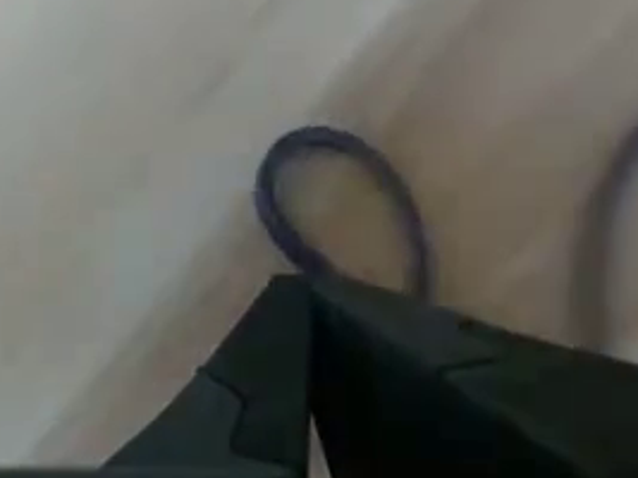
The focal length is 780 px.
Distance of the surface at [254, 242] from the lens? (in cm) 10.4 cm
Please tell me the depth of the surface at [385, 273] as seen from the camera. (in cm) 10.5 cm
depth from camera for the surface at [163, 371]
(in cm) 10.5 cm
